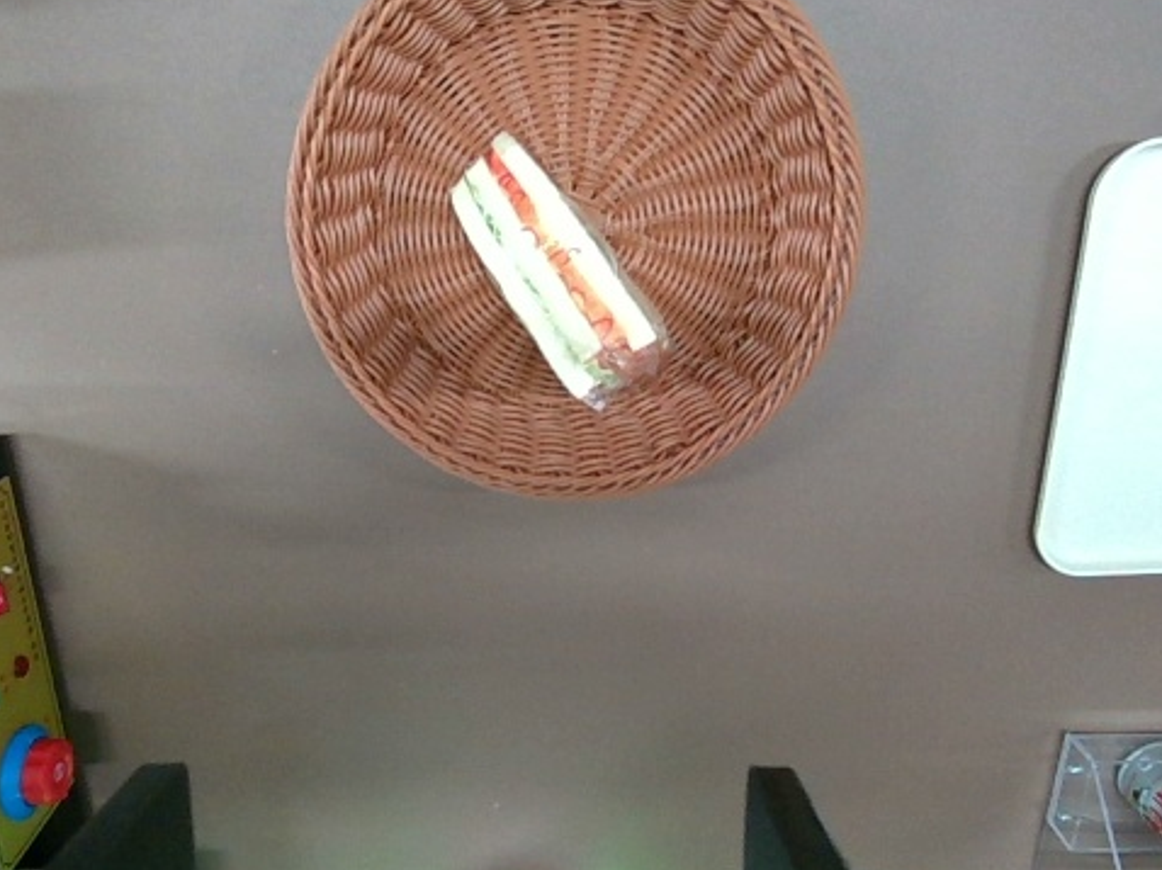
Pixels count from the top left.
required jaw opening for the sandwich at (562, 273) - 5.2 cm
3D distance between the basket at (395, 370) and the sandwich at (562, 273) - 12.9 cm
